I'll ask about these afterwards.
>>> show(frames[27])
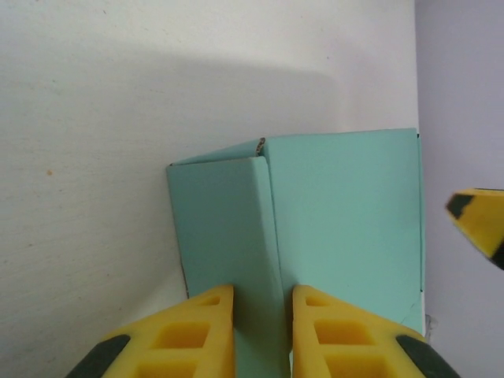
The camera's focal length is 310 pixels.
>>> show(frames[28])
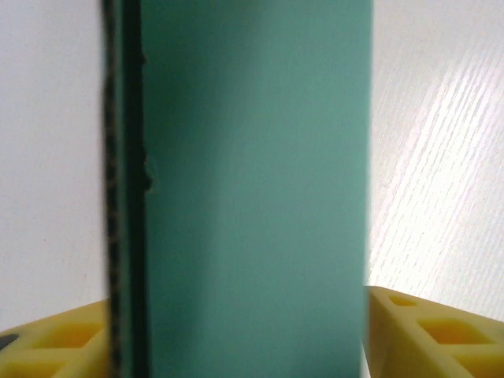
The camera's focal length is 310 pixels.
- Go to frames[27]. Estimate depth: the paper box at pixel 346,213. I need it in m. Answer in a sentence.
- Its depth is about 0.111 m.
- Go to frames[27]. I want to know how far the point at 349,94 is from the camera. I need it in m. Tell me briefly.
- 0.273 m from the camera.
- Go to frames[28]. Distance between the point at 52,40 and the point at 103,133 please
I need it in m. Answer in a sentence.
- I'd say 0.054 m.
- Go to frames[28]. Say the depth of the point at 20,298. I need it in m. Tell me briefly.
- 0.183 m, roughly.
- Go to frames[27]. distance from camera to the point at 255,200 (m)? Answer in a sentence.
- I'd say 0.077 m.
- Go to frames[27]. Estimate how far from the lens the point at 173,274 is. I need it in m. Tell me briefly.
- Looks like 0.107 m.
